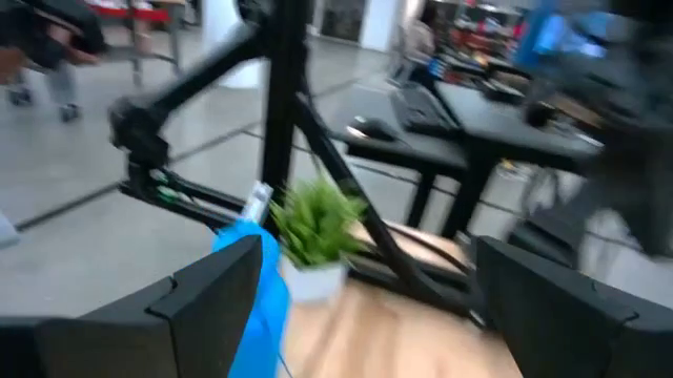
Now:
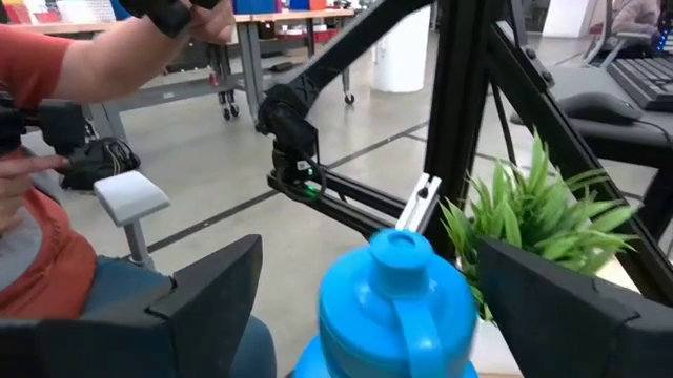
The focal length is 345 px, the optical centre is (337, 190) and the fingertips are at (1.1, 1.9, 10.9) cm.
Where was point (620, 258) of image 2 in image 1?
[368, 228]
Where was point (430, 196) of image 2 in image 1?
[263, 198]
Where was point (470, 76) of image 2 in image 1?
[284, 122]
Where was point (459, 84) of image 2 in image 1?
[278, 127]
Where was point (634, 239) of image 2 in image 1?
[369, 217]
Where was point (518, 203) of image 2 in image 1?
[313, 200]
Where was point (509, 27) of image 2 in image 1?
[304, 95]
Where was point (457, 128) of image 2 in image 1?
[279, 154]
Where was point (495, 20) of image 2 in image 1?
[296, 90]
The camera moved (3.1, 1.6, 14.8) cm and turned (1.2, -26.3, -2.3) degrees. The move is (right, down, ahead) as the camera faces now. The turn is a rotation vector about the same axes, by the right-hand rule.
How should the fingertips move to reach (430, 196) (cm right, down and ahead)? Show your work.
In image 1: (263, 198)
Lens distortion: small
With the camera's turn undone = (263, 198) rotated by (-1.2, 26.3, 2.3) degrees = (424, 206)
Parallax in y = 206 − 196 = 10 px
Pixels from centre = 206 − 190 = 16 px
Depth = (focal length × move down − pixels from centre × move ahead) / parallax = (345 × 1.6 − 16 × 14.8) / 10 = (552 − 236.8) / 10 = 315.2 / 10 = 31.5 cm
Right of the camera = (x − centre x) × depth / focal length = (430 − 337) × 31.5 / 345 = 8.5 cm
Down from the camera = (y − centre y) × depth / focal length = (196 − 190) × 31.5 / 345 = 0.5 cm
Offset = (right, down, depth) − fingertips = (8.5, 0.5, 31.5) − (1.1, 1.9, 10.9) = (7.4, -1.4, 20.6) cm
Between the fingers? no
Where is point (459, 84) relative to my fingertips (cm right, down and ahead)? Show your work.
In image 1: (278, 127)
Lens distortion: small
With the camera's turn undone = (278, 127) rotated by (-1.2, 26.3, 2.3) degrees = (442, 134)
Parallax in y = 134 − 84 = 50 px
Pixels from centre = 134 − 190 = -56 px
Depth = (focal length × move down − pixels from centre × move ahead) / parallax = (345 × 1.6 − (-56) × 14.8) / 50 = (552 − (-828.8)) / 50 = 1380.8 / 50 = 27.6 cm
Right of the camera = (x − centre x) × depth / focal length = (459 − 337) × 27.6 / 345 = 9.8 cm
Down from the camera = (y − centre y) × depth / focal length = (84 − 190) × 27.6 / 345 = -8.5 cm
Offset = (right, down, depth) − fingertips = (9.8, -8.5, 27.6) − (1.1, 1.9, 10.9) = (8.7, -10.4, 16.7) cm
Between the fingers? no
